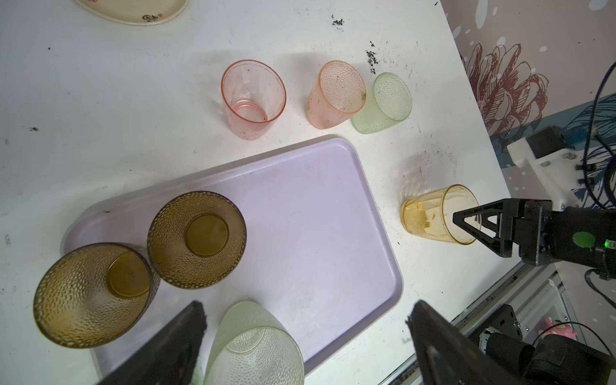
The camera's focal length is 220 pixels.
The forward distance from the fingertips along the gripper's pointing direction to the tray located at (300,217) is 207 millimetres.
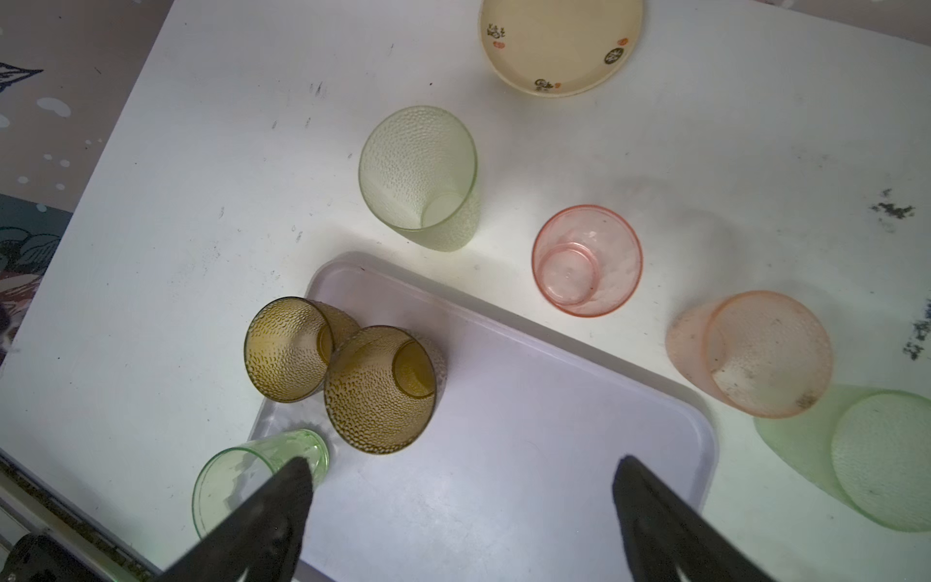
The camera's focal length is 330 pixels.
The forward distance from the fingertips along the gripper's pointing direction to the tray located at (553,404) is 154 millimetres.
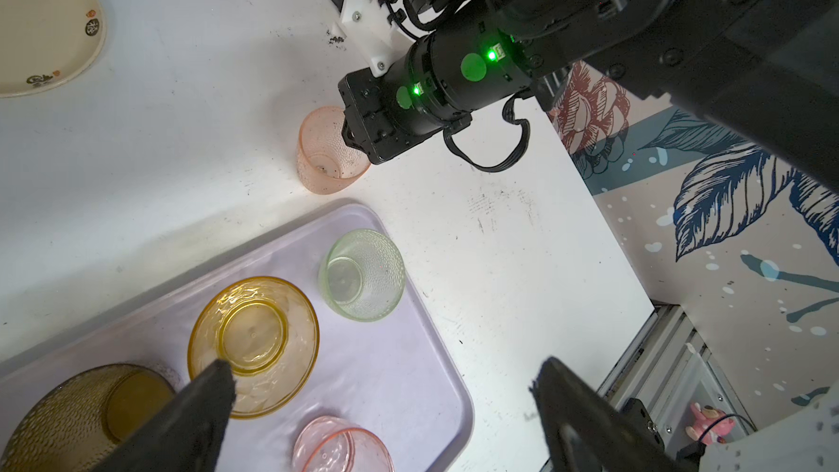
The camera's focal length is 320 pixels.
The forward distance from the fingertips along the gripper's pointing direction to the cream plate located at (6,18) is 266 millimetres.
